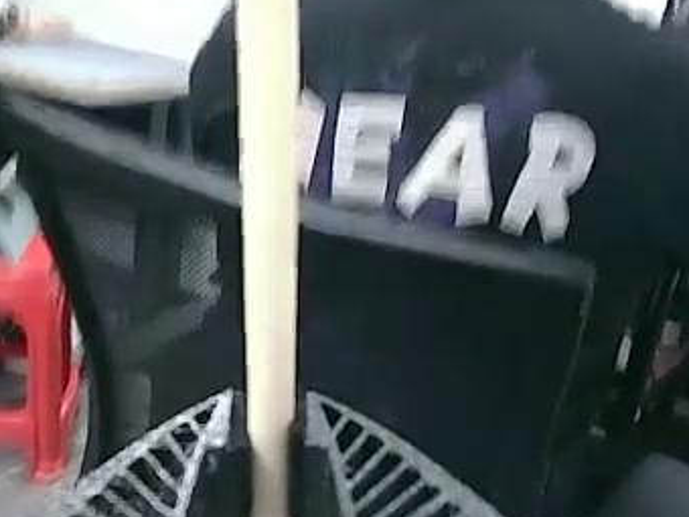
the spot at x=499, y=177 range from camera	0.638 m.
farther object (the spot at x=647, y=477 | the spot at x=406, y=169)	The spot at x=647, y=477.
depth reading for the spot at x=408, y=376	0.580 m.
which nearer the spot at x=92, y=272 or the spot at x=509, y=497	The spot at x=509, y=497.
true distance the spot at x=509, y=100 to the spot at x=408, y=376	0.206 m.
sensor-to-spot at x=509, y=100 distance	0.637 m.
